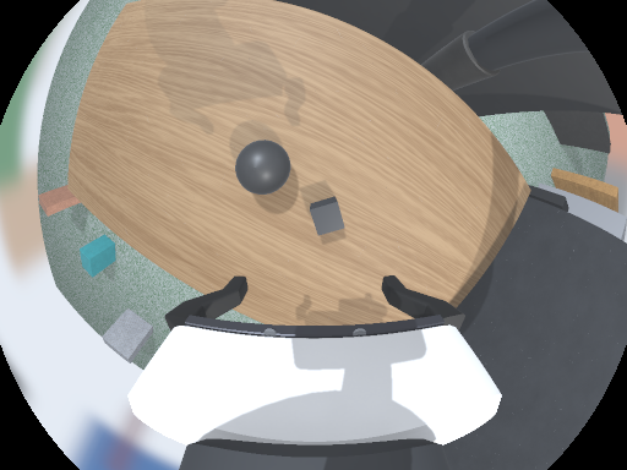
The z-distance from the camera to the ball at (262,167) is two hundred two millimetres.
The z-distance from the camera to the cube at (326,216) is two hundred fifty-two millimetres.
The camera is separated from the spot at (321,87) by two hundred twenty-three millimetres.
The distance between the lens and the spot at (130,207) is two hundred eighty-seven millimetres.
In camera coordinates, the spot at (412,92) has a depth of two hundred seventeen millimetres.
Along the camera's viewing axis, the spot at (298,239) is three hundred two millimetres out.
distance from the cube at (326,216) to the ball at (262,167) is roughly ninety-seven millimetres
